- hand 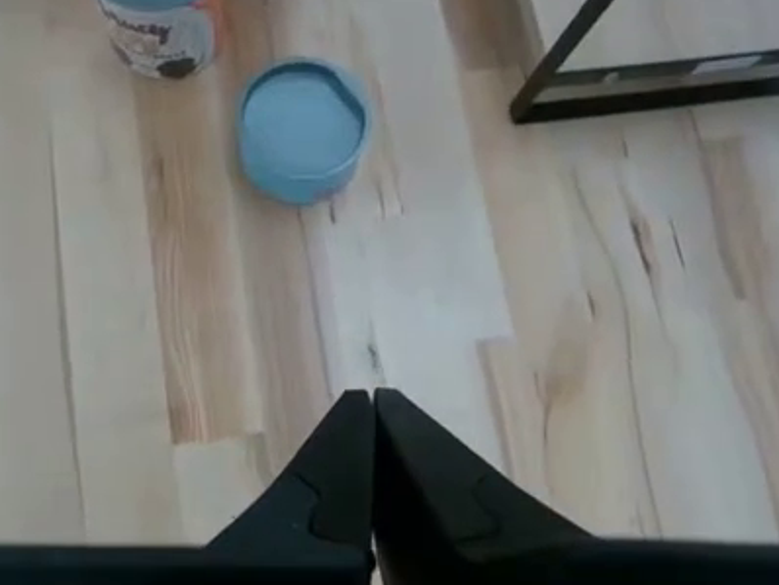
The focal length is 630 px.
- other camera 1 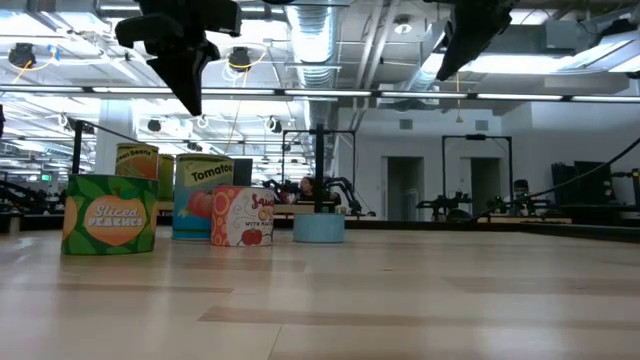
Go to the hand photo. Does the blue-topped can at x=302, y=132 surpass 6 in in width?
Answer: No
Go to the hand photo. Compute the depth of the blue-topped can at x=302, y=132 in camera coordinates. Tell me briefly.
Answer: Roughly 12.2 in from the viewpoint.
